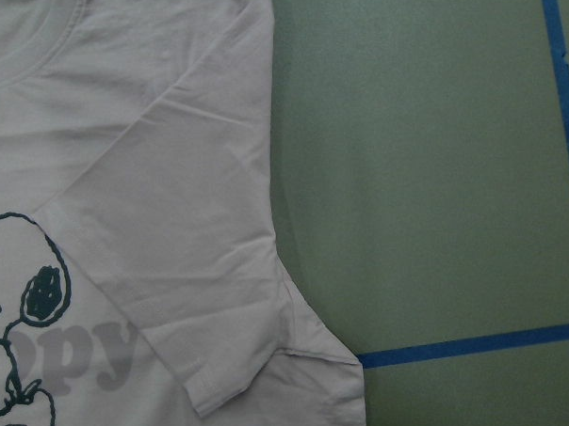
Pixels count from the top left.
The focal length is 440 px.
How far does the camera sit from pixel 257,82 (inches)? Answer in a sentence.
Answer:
The camera is separated from pixel 257,82 by 11.4 in.
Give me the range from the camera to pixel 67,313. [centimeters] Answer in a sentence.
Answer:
Pixel 67,313 is at a depth of 29.1 cm.
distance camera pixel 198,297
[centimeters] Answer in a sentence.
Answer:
From the lens, pixel 198,297 is about 28.5 cm away.
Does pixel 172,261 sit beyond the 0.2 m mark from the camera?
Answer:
yes
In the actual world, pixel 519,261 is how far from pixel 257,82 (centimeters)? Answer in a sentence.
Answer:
Taking depth into account, pixel 519,261 and pixel 257,82 are 20.6 cm apart.
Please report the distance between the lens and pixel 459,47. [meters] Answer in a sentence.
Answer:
The camera is separated from pixel 459,47 by 0.283 m.
